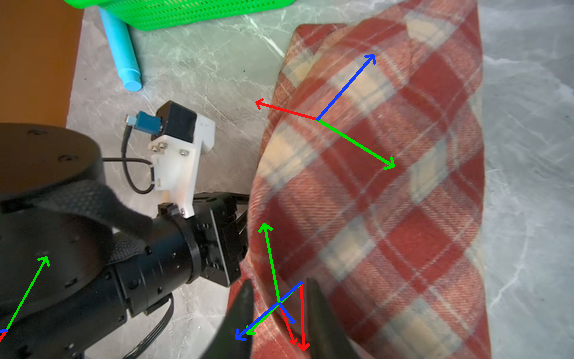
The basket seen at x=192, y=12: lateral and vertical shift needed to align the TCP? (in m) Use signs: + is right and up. (-0.125, 0.153)
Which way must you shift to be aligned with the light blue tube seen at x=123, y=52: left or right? left
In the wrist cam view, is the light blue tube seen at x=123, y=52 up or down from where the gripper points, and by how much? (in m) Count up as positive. 0.105
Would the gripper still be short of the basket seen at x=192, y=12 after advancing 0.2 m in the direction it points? Yes.
